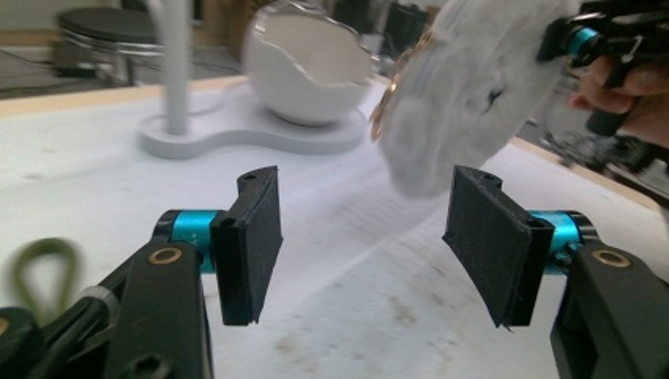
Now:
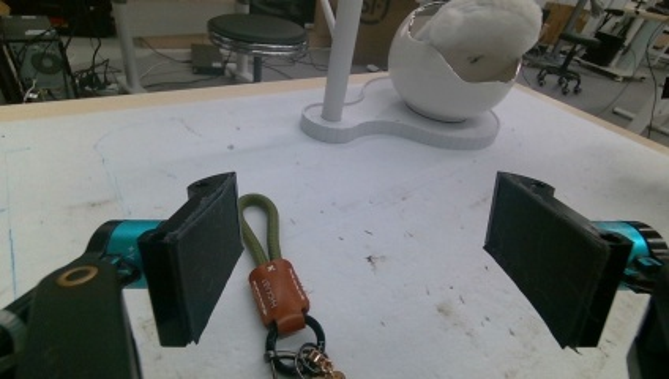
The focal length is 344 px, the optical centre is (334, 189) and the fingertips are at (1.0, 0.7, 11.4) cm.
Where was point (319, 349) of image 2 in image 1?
out of view
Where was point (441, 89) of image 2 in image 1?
[297, 92]
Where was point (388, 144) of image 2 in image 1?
[247, 155]
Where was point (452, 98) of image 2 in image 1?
[312, 102]
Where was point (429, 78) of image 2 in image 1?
[284, 81]
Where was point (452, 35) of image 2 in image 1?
[300, 35]
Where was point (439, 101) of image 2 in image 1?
[298, 106]
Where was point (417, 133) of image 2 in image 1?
[279, 141]
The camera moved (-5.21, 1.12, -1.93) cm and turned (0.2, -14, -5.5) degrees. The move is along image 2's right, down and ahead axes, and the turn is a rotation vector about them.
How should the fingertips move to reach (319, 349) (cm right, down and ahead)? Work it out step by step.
Same point in image 1: out of view, so can't triangulate
Depth by eye: about 15.6 cm
Right of the camera = (x - centre x) * depth / focal length = (319 - 334) * 15.6 / 344 = -0.7 cm
Down from the camera = (y - centre y) * depth / focal length = (349 - 189) * 15.6 / 344 = 7.3 cm
Offset = (right, down, depth) - fingertips = (-0.7, 7.3, 15.6) - (1.0, 0.7, 11.4) = (-1.7, 6.6, 4.2) cm
Between the fingers? no
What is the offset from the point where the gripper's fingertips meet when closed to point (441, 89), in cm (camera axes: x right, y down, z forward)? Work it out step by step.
Same point in image 1: (297, 92)
Lens distortion: small
Without the rotation = (297, 92) rotated by (-0.2, 14, 5.5) degrees = (391, 94)
Shift in x = 391 - 441 = -50 px
Pixels from centre = 391 - 334 = 57 px
Depth = (focal length * move right - pixels from centre * move ahead) / shift = (344 * (-5.21) - 57 * (-1.93)) / (-50) = (-1792.24 - (-110.01)) / (-50) = -1682.23 / (-50) = 33.6 cm
Right of the camera = (x - centre x) * depth / focal length = (441 - 334) * 33.6 / 344 = 10.5 cm
Down from the camera = (y - centre y) * depth / focal length = (89 - 189) * 33.6 / 344 = -9.8 cm
Offset = (right, down, depth) - fingertips = (10.5, -9.8, 33.6) - (1.0, 0.7, 11.4) = (9.5, -10.5, 22.2) cm
Between the fingers? no
